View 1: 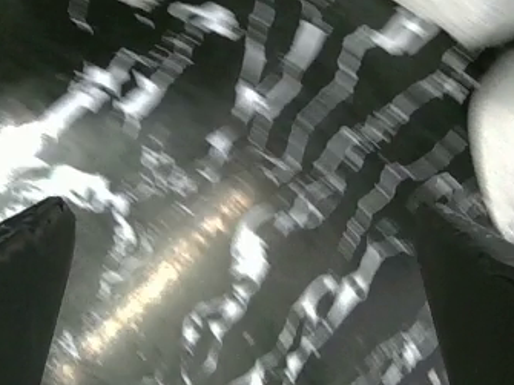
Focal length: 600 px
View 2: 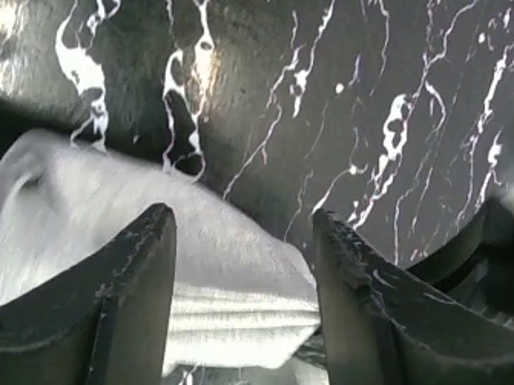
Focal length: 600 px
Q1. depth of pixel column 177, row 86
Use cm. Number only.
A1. 29.1

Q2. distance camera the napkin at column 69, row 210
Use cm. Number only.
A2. 22.8

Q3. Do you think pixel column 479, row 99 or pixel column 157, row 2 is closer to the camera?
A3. pixel column 157, row 2

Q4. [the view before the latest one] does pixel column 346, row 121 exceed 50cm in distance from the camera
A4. No

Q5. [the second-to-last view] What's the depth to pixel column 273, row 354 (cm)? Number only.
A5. 28.9

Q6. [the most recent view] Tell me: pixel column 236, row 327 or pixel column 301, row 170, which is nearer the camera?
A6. pixel column 236, row 327

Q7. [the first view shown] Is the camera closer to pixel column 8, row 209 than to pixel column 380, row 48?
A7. Yes

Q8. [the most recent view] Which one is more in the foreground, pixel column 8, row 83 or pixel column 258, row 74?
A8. pixel column 8, row 83

